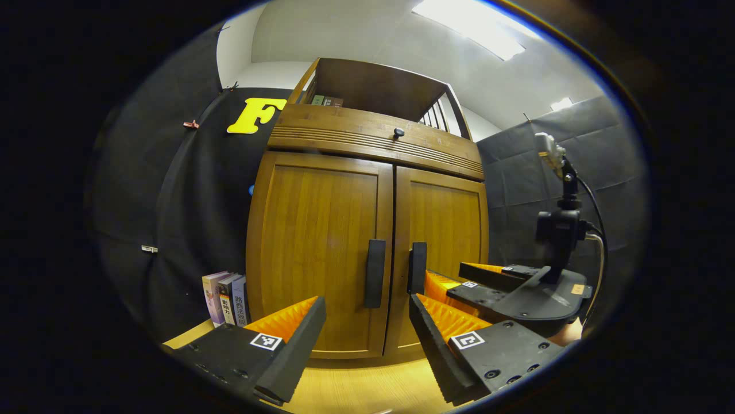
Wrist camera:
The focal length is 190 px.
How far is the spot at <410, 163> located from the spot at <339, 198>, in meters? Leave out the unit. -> 0.188
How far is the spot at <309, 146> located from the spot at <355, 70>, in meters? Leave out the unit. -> 0.589
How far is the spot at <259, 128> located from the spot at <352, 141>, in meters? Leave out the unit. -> 0.730
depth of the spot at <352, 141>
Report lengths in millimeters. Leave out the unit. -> 378
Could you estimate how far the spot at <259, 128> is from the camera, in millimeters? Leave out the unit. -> 766
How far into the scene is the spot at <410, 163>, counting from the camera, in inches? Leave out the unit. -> 15.8
